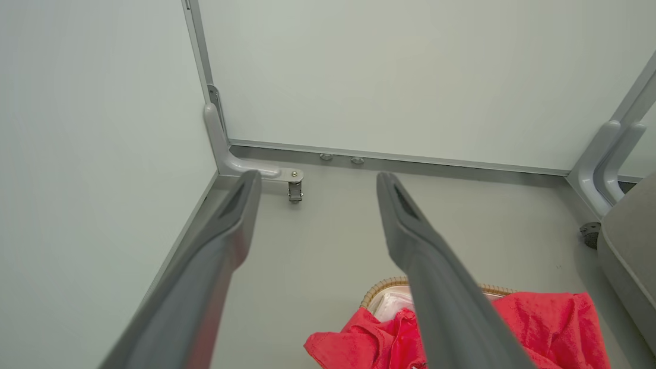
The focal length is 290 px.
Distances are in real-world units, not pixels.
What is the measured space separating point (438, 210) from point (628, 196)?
1.151 ft

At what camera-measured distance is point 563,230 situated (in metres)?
0.723

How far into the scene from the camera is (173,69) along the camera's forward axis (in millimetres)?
447

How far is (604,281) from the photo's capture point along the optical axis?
0.629 metres

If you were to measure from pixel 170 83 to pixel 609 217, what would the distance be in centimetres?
85.1

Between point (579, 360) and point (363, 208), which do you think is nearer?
point (579, 360)

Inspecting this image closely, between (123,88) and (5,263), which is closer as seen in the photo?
(5,263)

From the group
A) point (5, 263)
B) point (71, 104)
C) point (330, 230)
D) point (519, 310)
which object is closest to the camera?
point (5, 263)

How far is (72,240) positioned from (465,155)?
802mm

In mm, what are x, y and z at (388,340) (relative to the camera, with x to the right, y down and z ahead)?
(77, 197, 384)

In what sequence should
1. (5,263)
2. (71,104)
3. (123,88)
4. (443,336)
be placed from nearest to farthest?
(443,336)
(5,263)
(71,104)
(123,88)

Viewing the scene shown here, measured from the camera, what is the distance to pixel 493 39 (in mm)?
572

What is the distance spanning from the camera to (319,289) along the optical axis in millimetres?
579

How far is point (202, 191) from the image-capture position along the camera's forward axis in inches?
24.34

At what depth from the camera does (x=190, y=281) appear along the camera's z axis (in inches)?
2.53

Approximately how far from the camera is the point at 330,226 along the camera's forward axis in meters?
0.690

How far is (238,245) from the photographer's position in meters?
0.083

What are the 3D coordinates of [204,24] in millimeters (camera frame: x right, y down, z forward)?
(-261, -341, 573)

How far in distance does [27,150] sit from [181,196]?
29.6cm

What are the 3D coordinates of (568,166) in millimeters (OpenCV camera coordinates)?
(625, -48, 768)

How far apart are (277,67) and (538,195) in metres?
0.761

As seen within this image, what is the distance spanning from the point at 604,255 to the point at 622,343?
0.156 m

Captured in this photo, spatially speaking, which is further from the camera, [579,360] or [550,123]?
[550,123]
